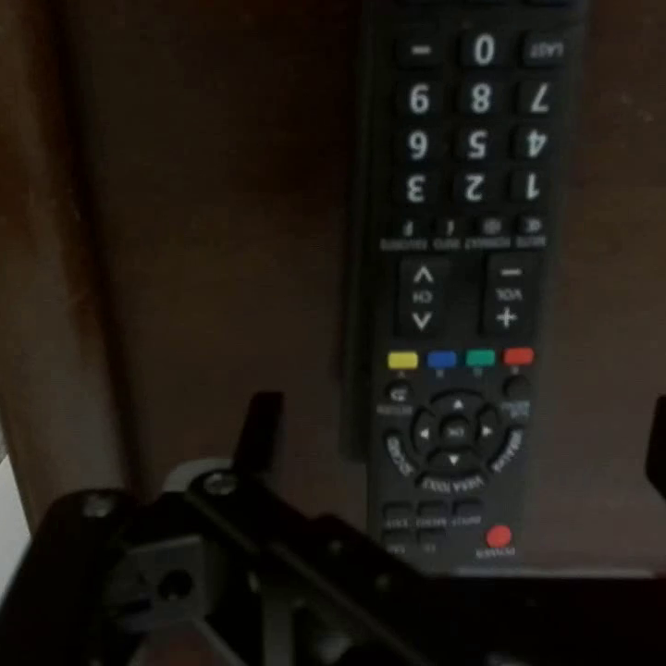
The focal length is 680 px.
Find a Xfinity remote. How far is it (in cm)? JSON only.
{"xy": [469, 61], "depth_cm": 16.0}
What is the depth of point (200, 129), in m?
0.207
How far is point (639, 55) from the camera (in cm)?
19.9
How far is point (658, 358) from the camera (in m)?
0.246
